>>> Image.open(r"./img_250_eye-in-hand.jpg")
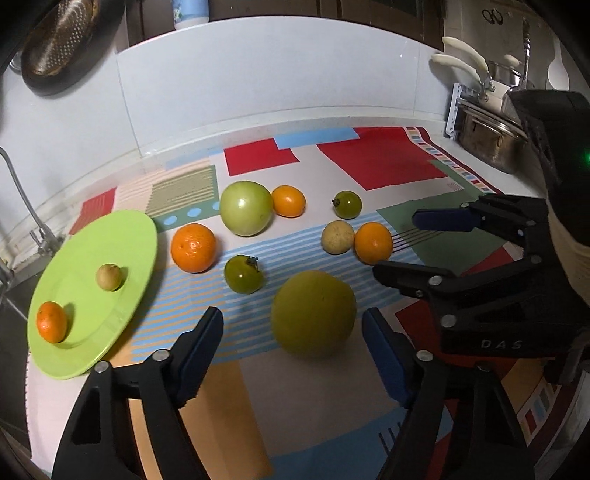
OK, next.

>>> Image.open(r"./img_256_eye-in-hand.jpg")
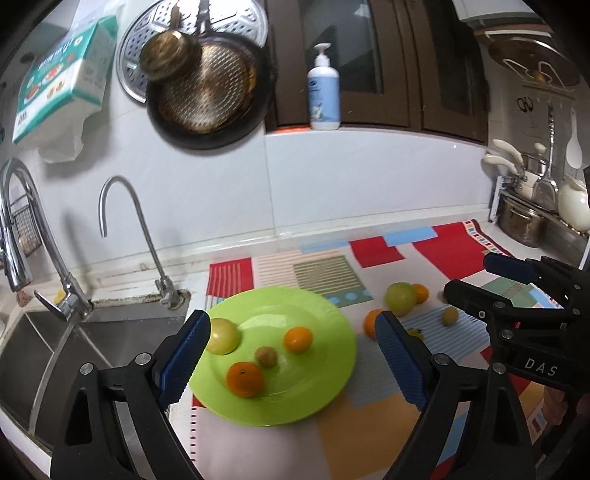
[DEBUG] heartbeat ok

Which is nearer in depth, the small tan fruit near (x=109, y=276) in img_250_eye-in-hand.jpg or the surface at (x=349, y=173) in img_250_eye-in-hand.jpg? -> Comparing the small tan fruit near (x=109, y=276) in img_250_eye-in-hand.jpg with the surface at (x=349, y=173) in img_250_eye-in-hand.jpg, the nearer to the camera is the small tan fruit near (x=109, y=276) in img_250_eye-in-hand.jpg.
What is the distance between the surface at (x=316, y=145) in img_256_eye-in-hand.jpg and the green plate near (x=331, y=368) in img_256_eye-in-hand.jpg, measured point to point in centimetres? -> The real-world distance between the surface at (x=316, y=145) in img_256_eye-in-hand.jpg and the green plate near (x=331, y=368) in img_256_eye-in-hand.jpg is approximately 37.3 cm.
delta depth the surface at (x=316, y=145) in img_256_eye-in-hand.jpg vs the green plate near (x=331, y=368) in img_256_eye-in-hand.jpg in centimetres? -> Depth-wise, the surface at (x=316, y=145) in img_256_eye-in-hand.jpg exceeds the green plate near (x=331, y=368) in img_256_eye-in-hand.jpg by 16.3 cm.
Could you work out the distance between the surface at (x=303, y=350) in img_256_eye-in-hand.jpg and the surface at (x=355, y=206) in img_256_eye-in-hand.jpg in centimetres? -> The actual distance between the surface at (x=303, y=350) in img_256_eye-in-hand.jpg and the surface at (x=355, y=206) in img_256_eye-in-hand.jpg is close to 33.1 cm.
